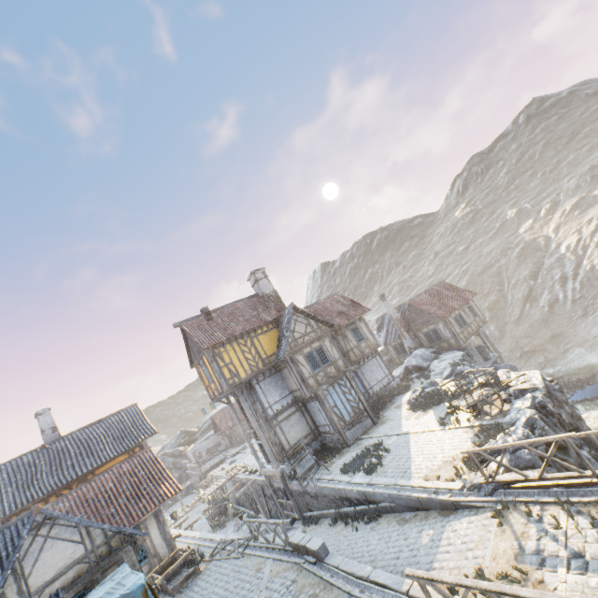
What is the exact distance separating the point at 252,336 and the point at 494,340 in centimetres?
4236

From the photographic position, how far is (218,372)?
19.4m

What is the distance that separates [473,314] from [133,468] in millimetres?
31886

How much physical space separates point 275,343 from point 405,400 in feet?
34.1

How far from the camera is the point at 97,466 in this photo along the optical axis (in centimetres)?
1958

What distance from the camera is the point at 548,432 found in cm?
1051

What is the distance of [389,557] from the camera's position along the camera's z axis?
9.62 meters

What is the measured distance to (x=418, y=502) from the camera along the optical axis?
1061cm

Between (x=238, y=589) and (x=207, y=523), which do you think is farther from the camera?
(x=207, y=523)

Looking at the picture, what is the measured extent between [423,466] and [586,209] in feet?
212

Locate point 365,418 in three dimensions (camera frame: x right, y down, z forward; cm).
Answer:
(464, 828, 2078)

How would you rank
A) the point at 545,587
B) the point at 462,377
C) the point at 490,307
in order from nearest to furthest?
the point at 545,587 → the point at 462,377 → the point at 490,307

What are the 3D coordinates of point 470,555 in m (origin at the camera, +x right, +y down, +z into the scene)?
(4.27, 6.39, 7.45)

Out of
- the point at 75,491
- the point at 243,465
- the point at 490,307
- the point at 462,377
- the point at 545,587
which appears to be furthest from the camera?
the point at 490,307

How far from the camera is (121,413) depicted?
2355cm

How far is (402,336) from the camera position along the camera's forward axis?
3181 centimetres

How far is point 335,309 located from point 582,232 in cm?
4944

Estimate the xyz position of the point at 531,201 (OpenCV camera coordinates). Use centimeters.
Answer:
(5552, -2335, 7150)

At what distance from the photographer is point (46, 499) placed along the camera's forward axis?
17.8 m

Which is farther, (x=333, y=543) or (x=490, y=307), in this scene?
(x=490, y=307)

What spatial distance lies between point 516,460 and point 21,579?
16351 millimetres

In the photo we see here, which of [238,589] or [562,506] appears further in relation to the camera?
[238,589]

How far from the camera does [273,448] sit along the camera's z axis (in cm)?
2094
